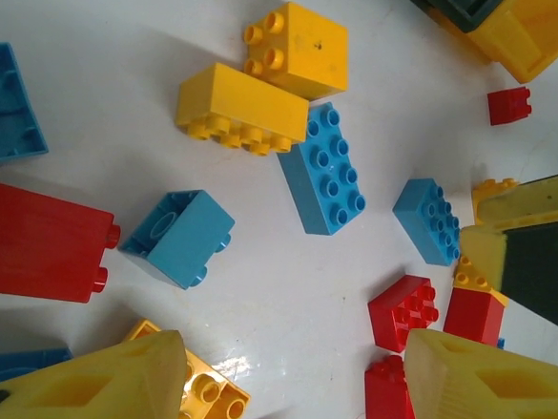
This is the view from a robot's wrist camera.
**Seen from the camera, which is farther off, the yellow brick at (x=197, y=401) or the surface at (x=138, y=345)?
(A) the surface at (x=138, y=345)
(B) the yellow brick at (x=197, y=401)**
(B) the yellow brick at (x=197, y=401)

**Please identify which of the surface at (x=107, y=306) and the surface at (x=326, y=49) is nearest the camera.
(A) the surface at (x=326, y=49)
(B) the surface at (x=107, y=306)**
(B) the surface at (x=107, y=306)

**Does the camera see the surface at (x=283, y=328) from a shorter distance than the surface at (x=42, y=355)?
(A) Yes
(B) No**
(B) No

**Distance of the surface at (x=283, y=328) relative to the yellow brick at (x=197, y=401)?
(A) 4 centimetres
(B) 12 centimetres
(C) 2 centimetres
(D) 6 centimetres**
(D) 6 centimetres

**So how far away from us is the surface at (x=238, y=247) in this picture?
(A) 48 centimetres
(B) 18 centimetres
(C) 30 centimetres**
(B) 18 centimetres

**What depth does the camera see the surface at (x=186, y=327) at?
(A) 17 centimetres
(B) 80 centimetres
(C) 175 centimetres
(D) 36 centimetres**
(A) 17 centimetres

